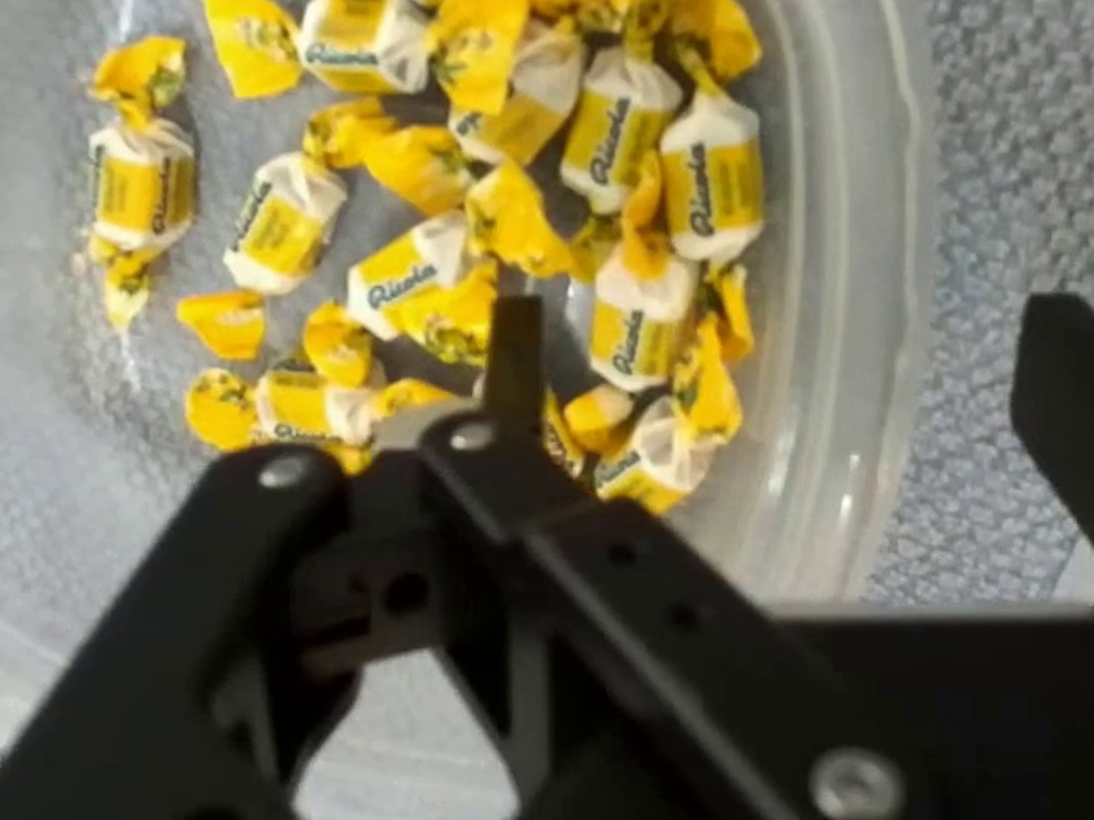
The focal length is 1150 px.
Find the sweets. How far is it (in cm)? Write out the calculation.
Position in the image: (619, 136)
Edge pixels: (575, 190), (650, 56)
Span in the image = sqrt((650 - 575)**2 + (190 - 56)**2) = 154 px
Real span ~ 2.4 cm
Distance from the camera = focal length * real span / span in the image = 1150 * 2.4 / 154 = 17.9 cm
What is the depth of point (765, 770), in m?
0.070
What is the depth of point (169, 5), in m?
0.204
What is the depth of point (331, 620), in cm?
11.3
